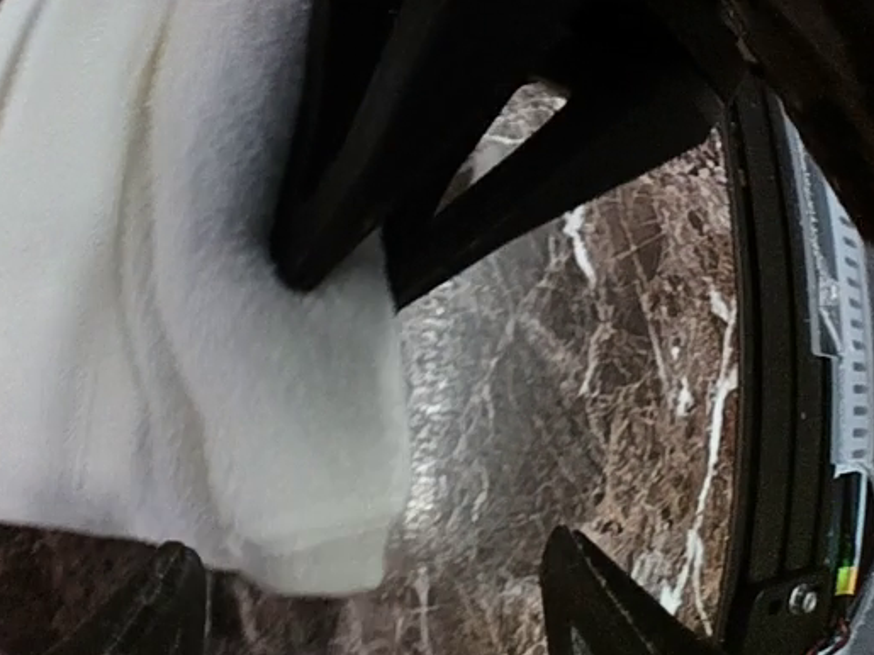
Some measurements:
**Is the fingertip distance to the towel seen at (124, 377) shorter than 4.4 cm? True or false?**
False

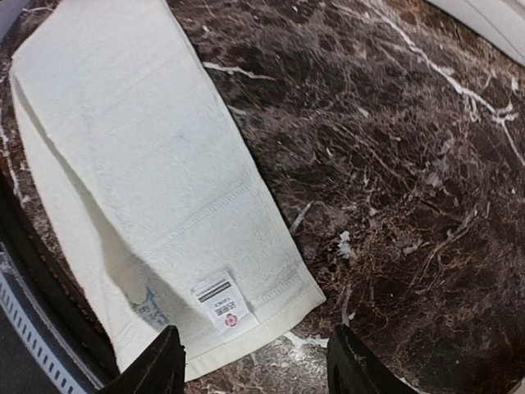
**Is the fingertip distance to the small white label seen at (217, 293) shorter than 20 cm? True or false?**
True

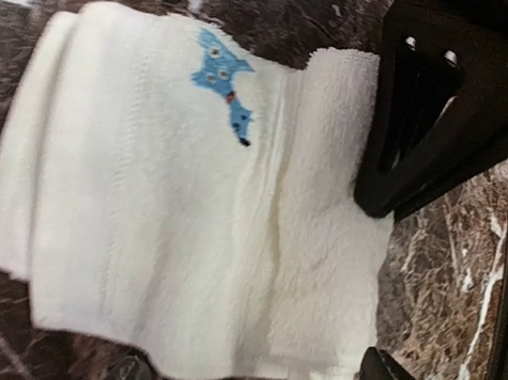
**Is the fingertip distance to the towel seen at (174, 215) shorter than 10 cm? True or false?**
True

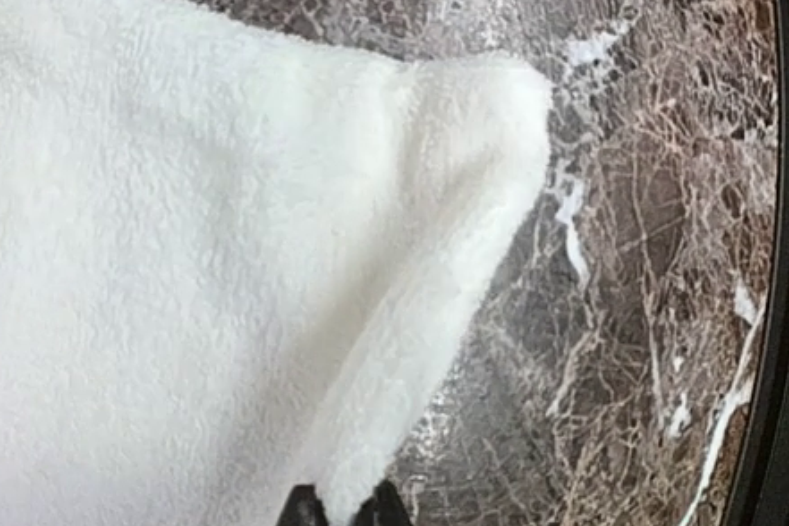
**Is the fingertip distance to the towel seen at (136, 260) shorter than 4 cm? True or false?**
False

